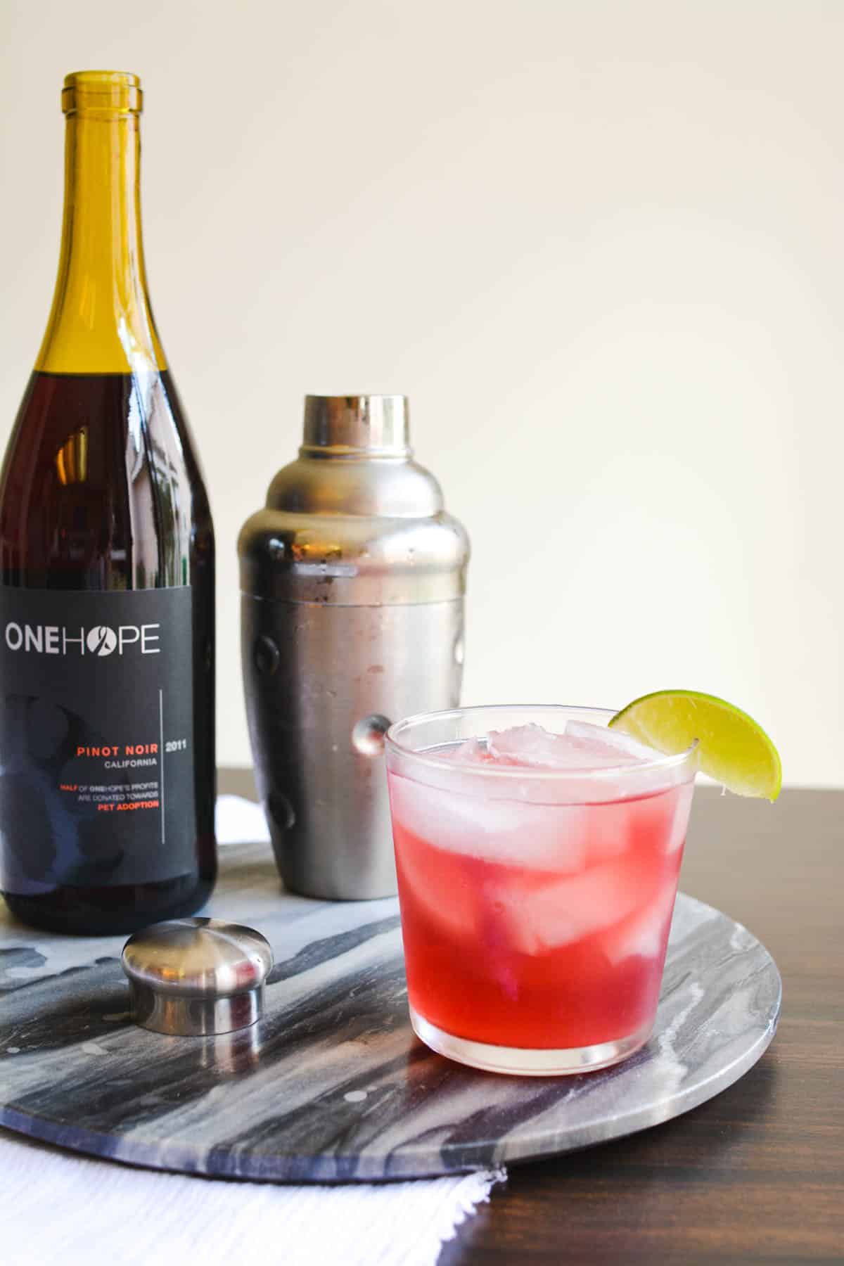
What's the actual width across the red cocktail, in millimeters? -> 79
How far into the scene is the lime wedge, counting from the camera, in millimeters? -> 651
Edge to edge, how wide is the shaker cap @ [196, 976], in millimeters? -> 42
The stainless steel cocktail shaker and the red cocktail: which is further from the camera? -> stainless steel cocktail shaker
Guess the length of the lime wedge. Answer in millimeters. -> 52
the stainless steel cocktail shaker how wide
Answer in millimeters. -> 78
